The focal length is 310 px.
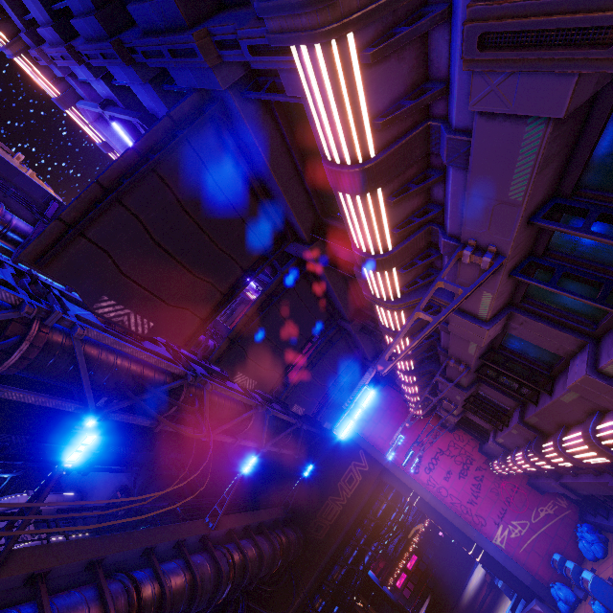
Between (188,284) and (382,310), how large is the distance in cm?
465

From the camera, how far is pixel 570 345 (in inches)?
216

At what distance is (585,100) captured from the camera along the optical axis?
2.41m

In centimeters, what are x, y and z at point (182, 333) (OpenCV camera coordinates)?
(-312, 69, 771)

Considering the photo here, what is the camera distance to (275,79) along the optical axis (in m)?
4.94

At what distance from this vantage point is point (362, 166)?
3.77 m

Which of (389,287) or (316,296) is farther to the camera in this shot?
(316,296)

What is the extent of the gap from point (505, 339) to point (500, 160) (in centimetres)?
553

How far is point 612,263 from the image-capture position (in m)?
4.07

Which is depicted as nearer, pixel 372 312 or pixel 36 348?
pixel 36 348

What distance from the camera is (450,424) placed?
1634 centimetres

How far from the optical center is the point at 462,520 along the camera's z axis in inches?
628

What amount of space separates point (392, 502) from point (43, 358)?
2408 centimetres

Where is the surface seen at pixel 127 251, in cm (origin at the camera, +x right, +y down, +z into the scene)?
(-347, -107, 595)

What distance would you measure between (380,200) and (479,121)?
5.01 feet

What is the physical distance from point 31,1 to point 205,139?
631 centimetres

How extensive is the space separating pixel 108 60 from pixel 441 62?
6.88m

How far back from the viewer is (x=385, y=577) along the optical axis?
154ft

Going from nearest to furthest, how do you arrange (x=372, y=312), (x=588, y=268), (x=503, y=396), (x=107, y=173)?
(x=588, y=268) < (x=107, y=173) < (x=503, y=396) < (x=372, y=312)

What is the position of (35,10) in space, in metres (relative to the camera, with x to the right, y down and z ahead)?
(-6.64, -7.27, 7.52)

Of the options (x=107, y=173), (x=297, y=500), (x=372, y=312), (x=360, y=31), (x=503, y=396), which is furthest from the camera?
(x=297, y=500)

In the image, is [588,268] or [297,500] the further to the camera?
[297,500]

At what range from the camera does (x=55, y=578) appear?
787cm
